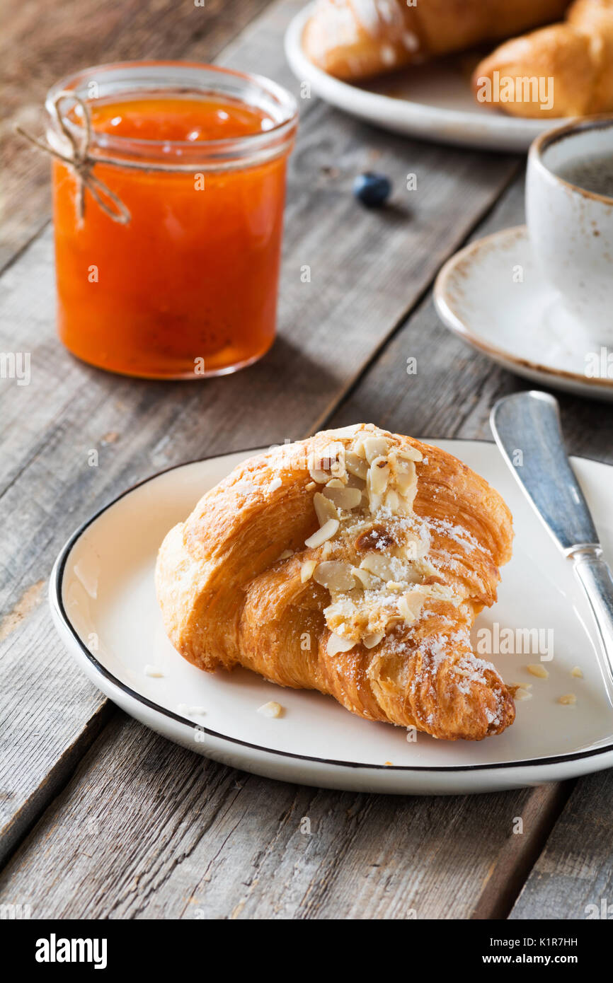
<question>How long is the twine bow at [83, 161]?</question>
<answer>0.047 meters</answer>
<question>Of the twine bow at [83, 161] and the croissant at [347, 577], which is a longer way from the camera?</question>
<answer>the twine bow</answer>
<question>Would a 0.2 meters slot accommodate the croissant at [347, 577] widthwise? Return a boolean.</question>
<answer>true</answer>
<question>Give an estimate of the overall length of the jar rim at [187, 78].</question>
<answer>0.088 meters</answer>
<question>Check whether the glass jar at [170, 216] measures more than 0.04 meters from side to side. Return a boolean.</question>
<answer>true</answer>
<question>How far are the jar rim at [187, 78] and the twine bow at [83, 161] from each other?</question>
<answer>0.073 meters</answer>
